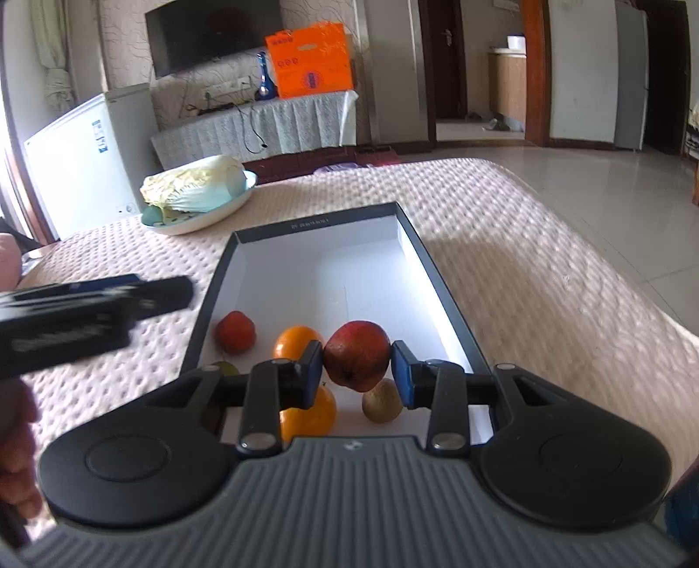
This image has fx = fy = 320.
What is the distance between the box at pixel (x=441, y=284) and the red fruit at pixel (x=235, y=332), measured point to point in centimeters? Approx. 14.9 centimeters.
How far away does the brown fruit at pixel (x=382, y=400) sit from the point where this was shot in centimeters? Approx. 16.7 centimeters.
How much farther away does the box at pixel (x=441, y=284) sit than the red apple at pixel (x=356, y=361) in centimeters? Approx. 8.1 centimeters.
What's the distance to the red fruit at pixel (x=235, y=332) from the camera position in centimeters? Approx. 22.1 centimeters.
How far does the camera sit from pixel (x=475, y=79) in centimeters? Approx. 284.3 centimeters.
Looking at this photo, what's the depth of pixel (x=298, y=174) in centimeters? Approx. 176.4 centimeters.
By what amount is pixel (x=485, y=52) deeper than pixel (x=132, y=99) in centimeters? Approx. 123.1 centimeters.
